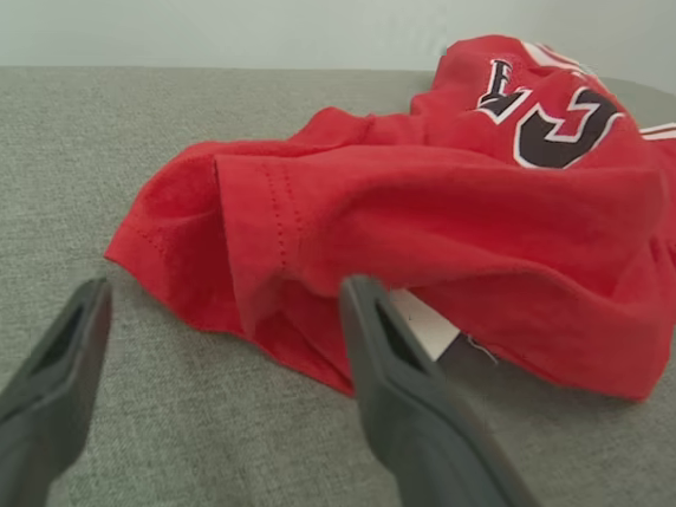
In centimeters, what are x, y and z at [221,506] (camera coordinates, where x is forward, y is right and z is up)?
(13.2, -2.8, -6.2)

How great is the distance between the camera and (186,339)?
0.17 meters

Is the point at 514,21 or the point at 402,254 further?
the point at 514,21

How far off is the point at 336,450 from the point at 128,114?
8.05 inches

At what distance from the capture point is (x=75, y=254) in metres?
0.18

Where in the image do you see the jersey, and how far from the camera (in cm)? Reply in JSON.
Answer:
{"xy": [409, 219], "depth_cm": 16.0}

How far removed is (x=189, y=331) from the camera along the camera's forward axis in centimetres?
16.9

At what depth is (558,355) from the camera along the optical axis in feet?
0.57

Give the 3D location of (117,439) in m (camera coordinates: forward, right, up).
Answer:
(0.135, -0.056, -0.048)

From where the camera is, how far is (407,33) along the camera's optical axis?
0.64m

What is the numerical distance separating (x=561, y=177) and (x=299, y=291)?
84mm

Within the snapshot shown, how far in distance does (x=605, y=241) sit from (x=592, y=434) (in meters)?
0.06

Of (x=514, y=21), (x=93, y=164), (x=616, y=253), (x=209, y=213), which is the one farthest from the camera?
(x=514, y=21)

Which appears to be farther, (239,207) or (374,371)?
(239,207)

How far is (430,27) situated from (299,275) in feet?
1.88

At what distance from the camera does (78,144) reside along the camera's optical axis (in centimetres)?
23.6

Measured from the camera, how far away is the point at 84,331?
8.5 cm

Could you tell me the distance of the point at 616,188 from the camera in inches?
7.51
